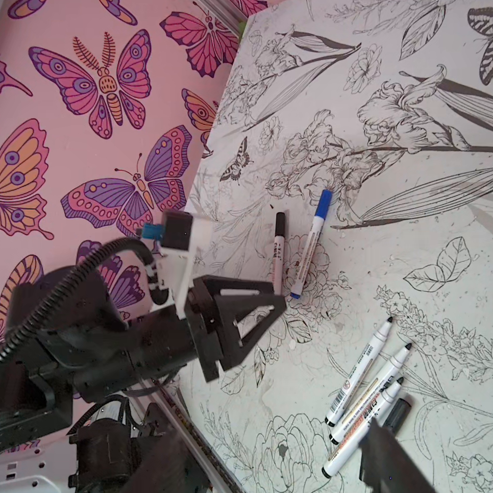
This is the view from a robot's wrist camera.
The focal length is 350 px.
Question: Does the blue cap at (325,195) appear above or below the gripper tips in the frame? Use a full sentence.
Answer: The blue cap at (325,195) appears above the gripper tips in the frame.

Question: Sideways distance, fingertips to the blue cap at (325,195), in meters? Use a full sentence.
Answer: The lateral move that lines the hand up with the blue cap at (325,195) is 0.072 m right.

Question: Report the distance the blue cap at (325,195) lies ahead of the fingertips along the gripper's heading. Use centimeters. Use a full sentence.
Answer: The approach-axis offset between the TCP and the blue cap at (325,195) is 36.7 cm.

